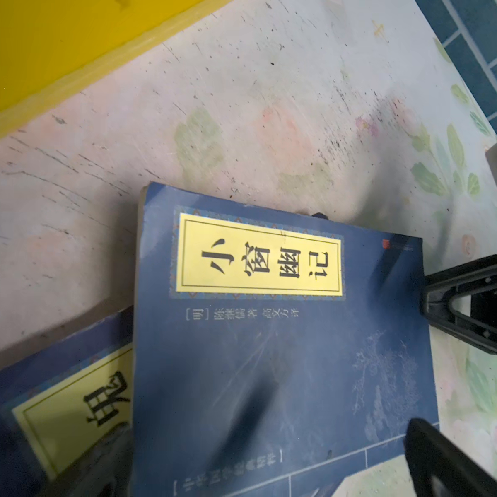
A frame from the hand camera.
Checking alignment: is the emblem-marked navy book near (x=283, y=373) over 0.91 inches off the gripper's pointing line? Reply YES or NO. Answer: NO
If the gripper's fingertips can travel only 1 inch, is the yellow label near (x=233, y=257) out of reach? Reply YES or NO. Answer: YES
Does a forward move of 3 inches take the gripper's fingertips past the emblem-marked navy book? Reply YES or NO. Answer: YES
